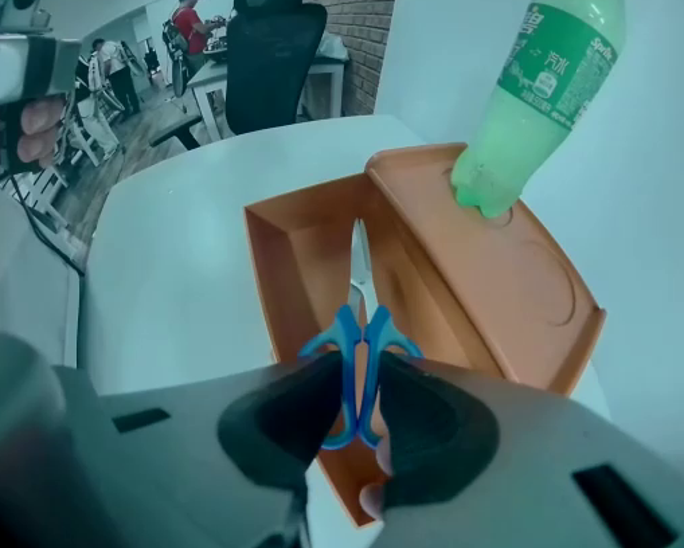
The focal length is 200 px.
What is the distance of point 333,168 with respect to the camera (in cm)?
26.8

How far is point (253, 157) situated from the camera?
0.28 m

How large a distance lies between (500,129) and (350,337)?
167 mm

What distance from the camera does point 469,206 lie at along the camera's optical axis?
150 millimetres

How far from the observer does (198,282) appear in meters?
0.19

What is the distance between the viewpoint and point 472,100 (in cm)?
20.1

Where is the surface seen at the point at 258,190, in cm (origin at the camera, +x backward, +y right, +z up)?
(-24.5, -11.1, 10.8)

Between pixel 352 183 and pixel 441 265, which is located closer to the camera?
pixel 441 265

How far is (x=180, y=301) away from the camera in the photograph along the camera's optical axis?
0.586 feet

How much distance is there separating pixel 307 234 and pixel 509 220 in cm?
20.1

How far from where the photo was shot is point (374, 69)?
0.61 metres

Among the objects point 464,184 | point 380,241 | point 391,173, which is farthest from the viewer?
point 380,241

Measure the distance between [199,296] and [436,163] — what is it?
0.27m

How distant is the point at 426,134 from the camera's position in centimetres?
31.8

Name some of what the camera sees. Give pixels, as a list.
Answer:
- scissors (366, 329)
- box (273, 277)

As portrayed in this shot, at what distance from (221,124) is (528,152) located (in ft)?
7.86

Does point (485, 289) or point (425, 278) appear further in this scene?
point (425, 278)

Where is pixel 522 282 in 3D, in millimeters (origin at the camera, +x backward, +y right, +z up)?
(-124, 140, -10)
